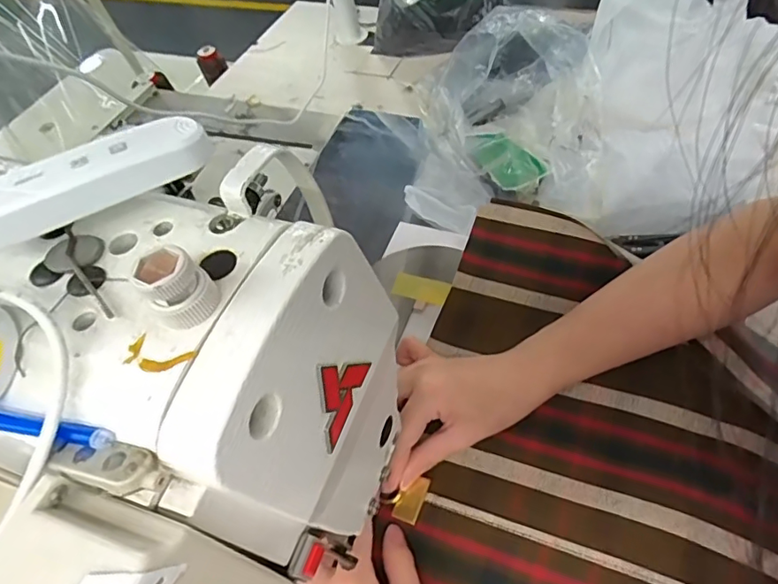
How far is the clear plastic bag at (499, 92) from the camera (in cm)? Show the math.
Opposite edges: (522, 6), (451, 231)
Real size ≈ 24.6 cm
Size in the image = √((522 - 451)² + (231 - 6)²) = 236 px
Focal length ≈ 540 px
Distance from the camera = focal length · real size / size in the image = 540 · 24.6 / 236 = 56.3 cm
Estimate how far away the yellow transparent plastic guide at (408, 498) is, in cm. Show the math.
Opposite edges: (421, 476), (402, 522)
Real size ≈ 3.4 cm
Size in the image = √((421 - 402)² + (522 - 476)²) = 50 px
Distance from the camera = focal length · real size / size in the image = 540 · 3.4 / 50 = 36.7 cm
